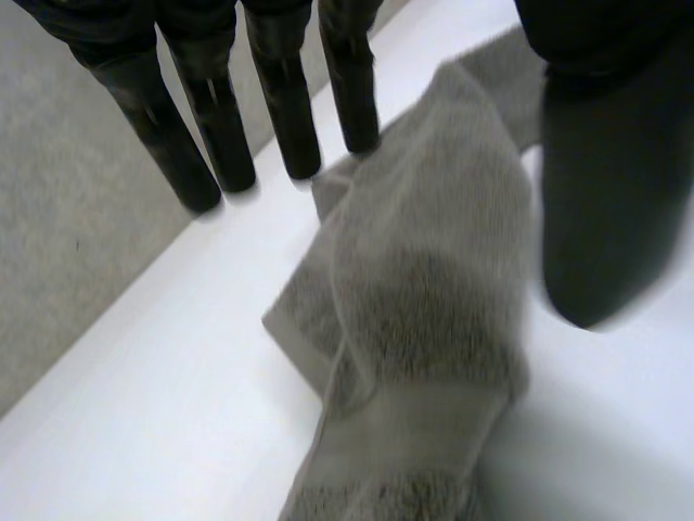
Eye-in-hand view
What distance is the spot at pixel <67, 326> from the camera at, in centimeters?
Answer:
65.7 cm
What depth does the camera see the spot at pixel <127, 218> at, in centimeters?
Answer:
68.5 cm
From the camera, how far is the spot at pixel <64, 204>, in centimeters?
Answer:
63.2 cm
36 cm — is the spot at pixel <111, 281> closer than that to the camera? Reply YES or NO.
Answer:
NO
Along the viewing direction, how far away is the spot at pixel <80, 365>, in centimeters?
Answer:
58.3 cm
